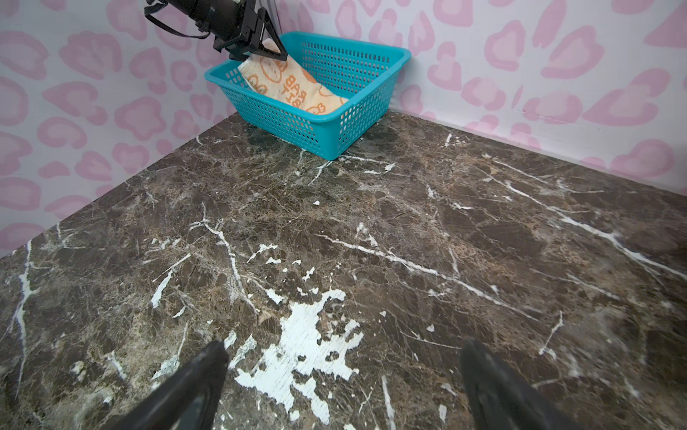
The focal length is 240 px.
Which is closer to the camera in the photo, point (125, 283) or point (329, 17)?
point (125, 283)

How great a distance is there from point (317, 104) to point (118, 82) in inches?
15.25

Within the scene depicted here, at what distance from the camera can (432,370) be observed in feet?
0.79

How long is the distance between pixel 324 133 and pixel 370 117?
0.417ft

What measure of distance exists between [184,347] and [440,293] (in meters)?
0.30

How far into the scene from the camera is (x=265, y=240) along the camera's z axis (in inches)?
14.02

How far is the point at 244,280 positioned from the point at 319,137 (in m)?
0.23

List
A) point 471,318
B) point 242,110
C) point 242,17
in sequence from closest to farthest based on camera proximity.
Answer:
point 471,318
point 242,17
point 242,110

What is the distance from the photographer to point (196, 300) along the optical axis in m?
0.31

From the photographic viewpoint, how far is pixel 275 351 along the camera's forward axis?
0.27 m

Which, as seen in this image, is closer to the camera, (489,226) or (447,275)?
(447,275)

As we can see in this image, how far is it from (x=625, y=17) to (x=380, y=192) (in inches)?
13.98

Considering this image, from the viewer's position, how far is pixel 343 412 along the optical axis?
0.746 feet

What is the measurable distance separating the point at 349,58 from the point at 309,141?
23.7 cm

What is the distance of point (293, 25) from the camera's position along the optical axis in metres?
0.61

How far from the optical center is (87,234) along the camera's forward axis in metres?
0.40

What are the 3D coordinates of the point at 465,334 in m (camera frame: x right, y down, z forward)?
(0.131, 0.118, 0.255)

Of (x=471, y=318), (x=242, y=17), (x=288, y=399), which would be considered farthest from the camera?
(x=242, y=17)

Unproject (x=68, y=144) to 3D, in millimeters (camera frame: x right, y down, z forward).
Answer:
(-512, -126, 450)

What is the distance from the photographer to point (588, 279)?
274 mm

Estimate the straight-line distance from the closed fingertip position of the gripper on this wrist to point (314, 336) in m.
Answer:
0.19

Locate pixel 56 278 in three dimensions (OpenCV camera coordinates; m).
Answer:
(-0.423, 0.087, 0.355)

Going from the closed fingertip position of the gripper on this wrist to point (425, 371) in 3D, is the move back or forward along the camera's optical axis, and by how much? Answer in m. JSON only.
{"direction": "forward", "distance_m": 0.145}

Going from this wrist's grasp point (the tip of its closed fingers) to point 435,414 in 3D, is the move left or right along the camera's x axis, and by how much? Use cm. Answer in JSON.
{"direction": "right", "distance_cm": 8.7}

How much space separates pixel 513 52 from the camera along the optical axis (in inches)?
14.80

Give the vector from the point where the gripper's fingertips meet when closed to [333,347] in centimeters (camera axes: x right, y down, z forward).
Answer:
(-0.8, 8.3, 16.7)

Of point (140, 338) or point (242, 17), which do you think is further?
point (242, 17)
